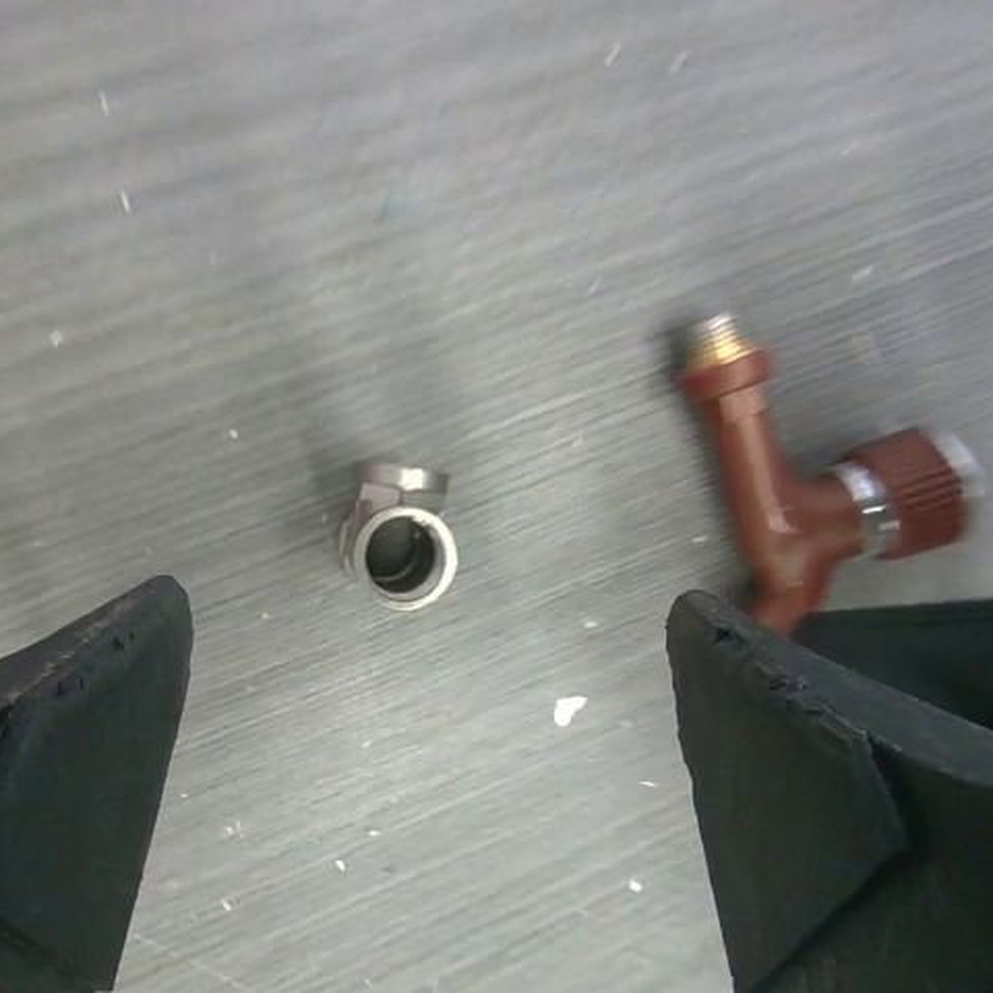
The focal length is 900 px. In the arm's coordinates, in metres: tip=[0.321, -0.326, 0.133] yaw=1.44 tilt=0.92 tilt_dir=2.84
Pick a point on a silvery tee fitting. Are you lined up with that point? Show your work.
Silvery tee fitting: at (398, 547)
Where the gripper would land, going straight down: (365, 581)
Gap right in the image ≈ 0.008 m
Gap up in the image ≈ 0.008 m
Image right, in the arm's axes = (cos(yaw), sin(yaw)) = (cos(1.44), sin(1.44)) = (0.130, 0.991)
Image up, in the arm's axes = (-sin(yaw), cos(yaw)) = (-0.991, 0.130)
Move = gap right * image right + gap up * image up = 0.008 * (0.130, 0.991) + 0.008 * (-0.991, 0.130) = (-0.007, 0.009) m
Target = tip + move = (0.321, -0.326) + (-0.007, 0.009) = (0.314, -0.317) m
Distance to move = sqrt((-0.007)^2 + 0.009^2) = 0.011 m
Lined up (within 0.02 m)? 0.011 < 0.02, so yes
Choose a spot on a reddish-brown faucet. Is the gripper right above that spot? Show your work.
Reddish-brown faucet: at (886, 507)
Where the gripper would land, going straight down: (365, 581)
Gap right in the image ≈ 0.152 m
Gap up in the image ≈ 0.018 m
Image right, in the arm's axes = (cos(yaw), sin(yaw)) = (cos(1.44), sin(1.44)) = (0.130, 0.991)
Image up, in the arm's axes = (-sin(yaw), cos(yaw)) = (-0.991, 0.130)
Move = gap right * image right + gap up * image up = 0.152 * (0.130, 0.991) + 0.018 * (-0.991, 0.130) = (0.002, 0.153) m
Target = tip + move = (0.321, -0.326) + (0.002, 0.153) = (0.323, -0.173) m
Distance to move = sqrt(0.002^2 + 0.153^2) = 0.153 m
Lined up (within 0.02 m)? 0.153 >= 0.02, so no
